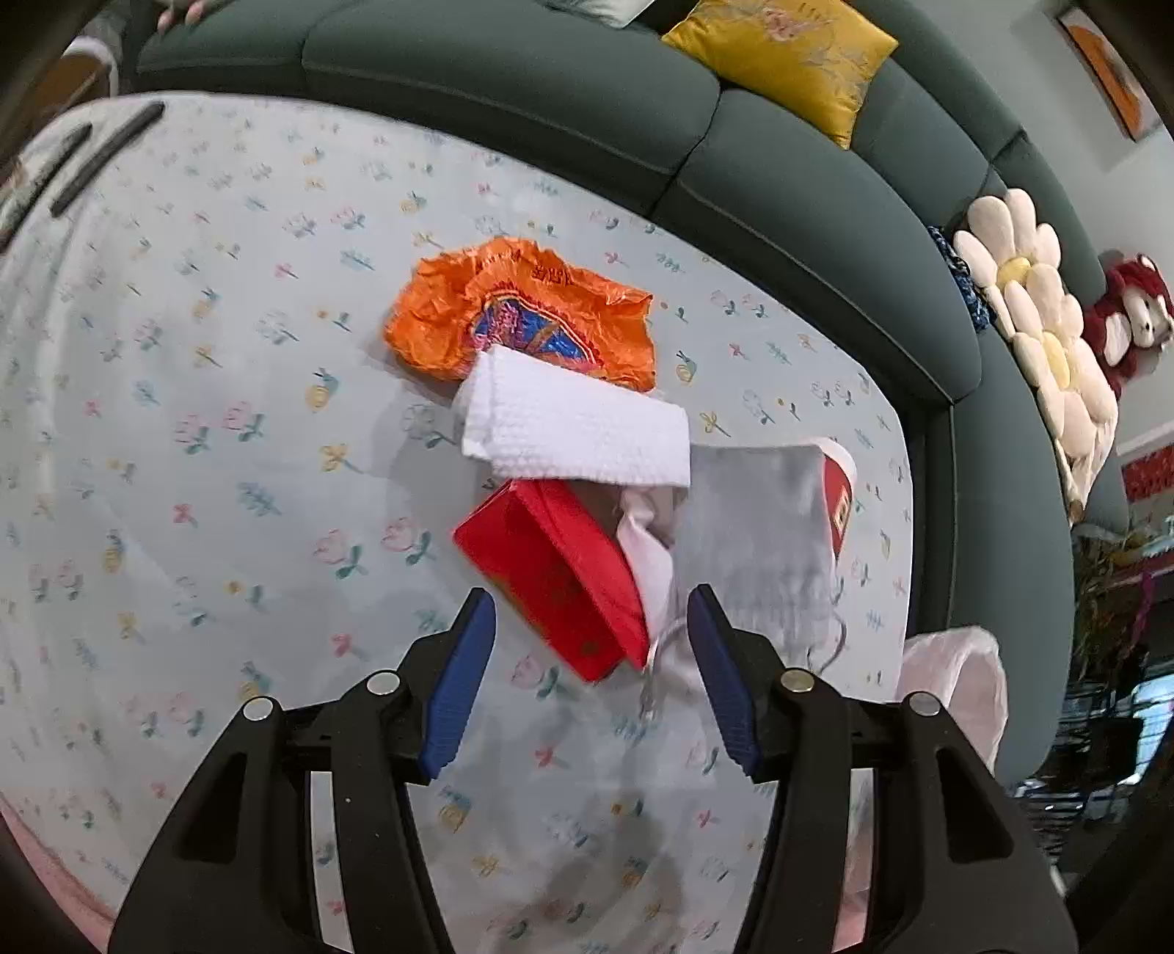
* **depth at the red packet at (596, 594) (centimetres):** 16.1
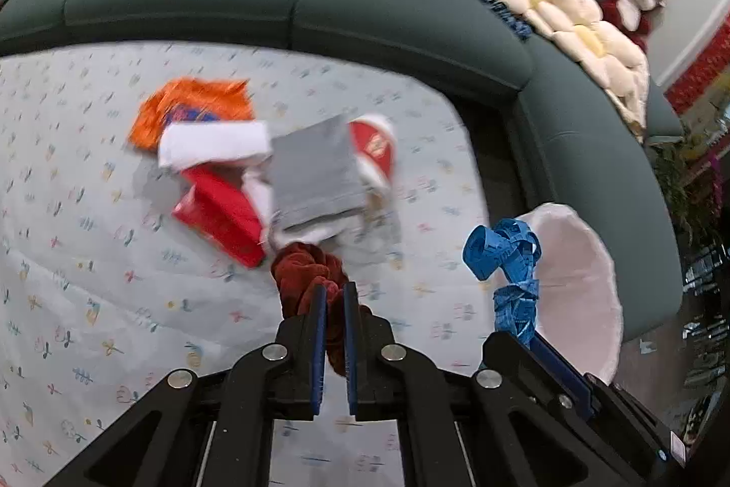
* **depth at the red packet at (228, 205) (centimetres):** 22.5
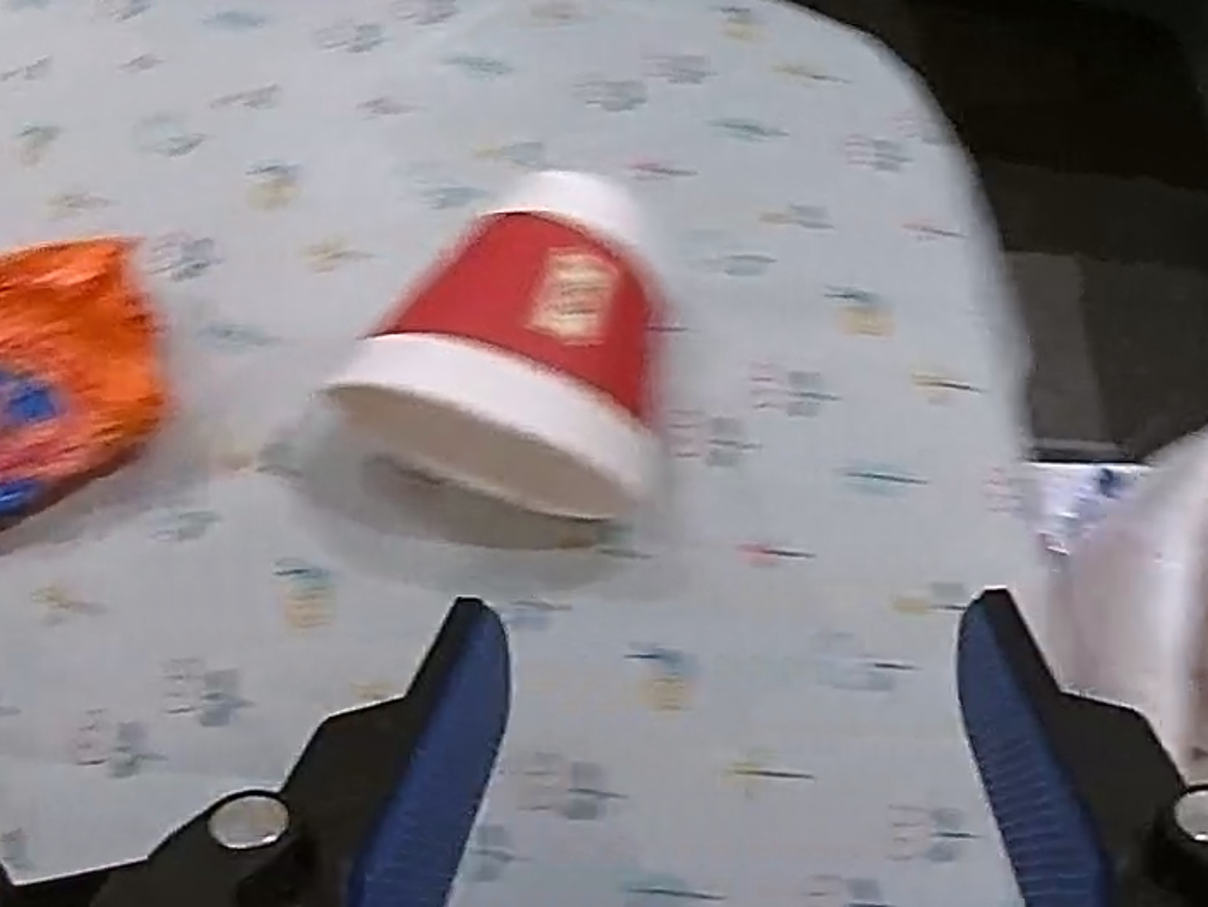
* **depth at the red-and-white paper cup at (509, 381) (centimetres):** 25.4
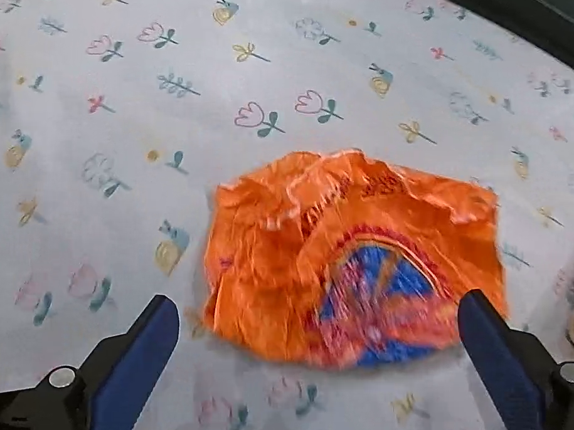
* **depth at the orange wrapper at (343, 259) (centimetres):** 14.8
